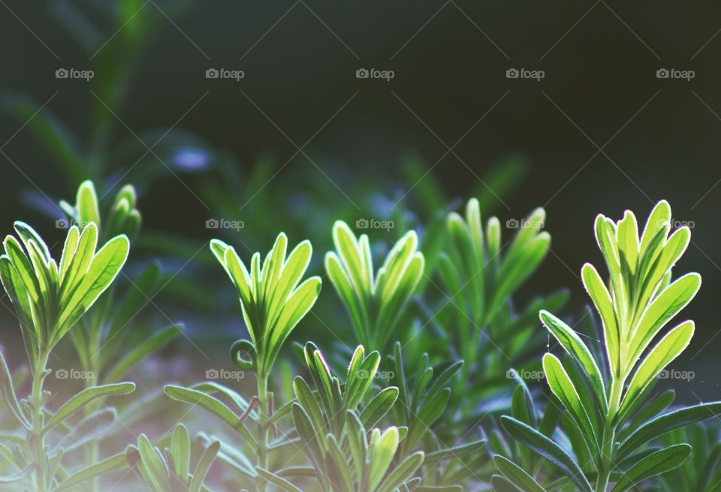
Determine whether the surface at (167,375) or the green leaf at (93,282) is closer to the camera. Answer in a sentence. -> Between the surface at (167,375) and the green leaf at (93,282), the one closer to the camera is the green leaf at (93,282).
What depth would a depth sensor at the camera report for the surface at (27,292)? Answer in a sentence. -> Relative to the camera, the surface at (27,292) sits at a depth of 24.0 centimetres.
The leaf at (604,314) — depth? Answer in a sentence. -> Along the camera's viewing axis, the leaf at (604,314) is 23.5 centimetres out.
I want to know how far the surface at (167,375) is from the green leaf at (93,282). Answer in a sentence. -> distance from the surface at (167,375) to the green leaf at (93,282) is roughly 11.1 centimetres
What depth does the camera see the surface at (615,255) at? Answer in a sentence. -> Seen from the camera, the surface at (615,255) lies at a depth of 23.4 centimetres.
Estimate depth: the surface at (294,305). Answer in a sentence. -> The distance from the camera to the surface at (294,305) comes out to 24.3 centimetres.
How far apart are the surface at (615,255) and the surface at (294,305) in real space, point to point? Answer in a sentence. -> Measured in 3D, the distance from the surface at (615,255) to the surface at (294,305) is 7.1 centimetres.
